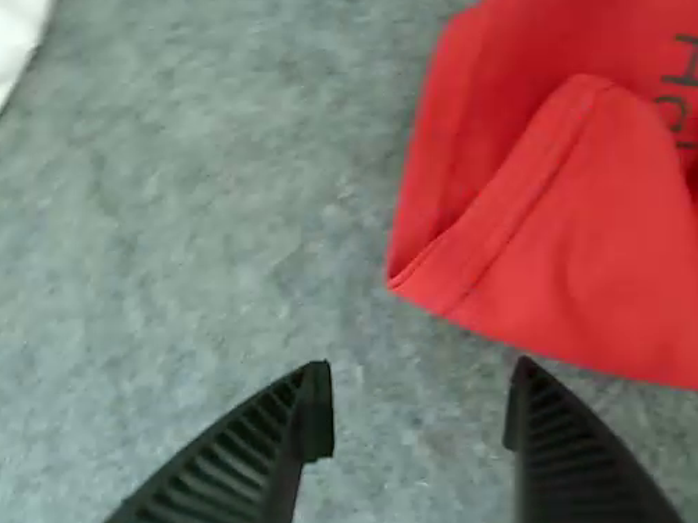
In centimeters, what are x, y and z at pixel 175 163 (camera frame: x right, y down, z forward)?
(-6.3, -3.6, 23.2)

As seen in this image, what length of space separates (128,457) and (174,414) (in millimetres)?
25

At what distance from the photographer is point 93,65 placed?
9.19 inches

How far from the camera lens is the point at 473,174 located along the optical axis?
0.217 metres

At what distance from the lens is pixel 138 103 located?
0.233m

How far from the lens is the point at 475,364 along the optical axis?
226 mm

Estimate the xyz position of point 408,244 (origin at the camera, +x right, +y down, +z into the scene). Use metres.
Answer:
(0.021, -0.006, 0.222)

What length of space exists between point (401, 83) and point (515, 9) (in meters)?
0.045

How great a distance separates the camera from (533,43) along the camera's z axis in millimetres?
212

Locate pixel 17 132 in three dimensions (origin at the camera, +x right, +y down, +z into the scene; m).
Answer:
(-0.122, -0.047, 0.237)

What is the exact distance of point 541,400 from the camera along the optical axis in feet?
0.371

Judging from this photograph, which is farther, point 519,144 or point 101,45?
point 101,45

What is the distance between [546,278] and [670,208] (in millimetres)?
43

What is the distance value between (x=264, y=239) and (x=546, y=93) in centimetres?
11.1

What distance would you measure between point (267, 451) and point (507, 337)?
4.71 inches

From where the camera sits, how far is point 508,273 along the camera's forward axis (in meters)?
0.203

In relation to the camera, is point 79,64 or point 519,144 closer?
point 519,144

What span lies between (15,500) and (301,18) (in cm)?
21.2

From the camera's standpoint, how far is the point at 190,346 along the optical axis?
0.771 ft

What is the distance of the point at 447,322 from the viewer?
22.6 cm
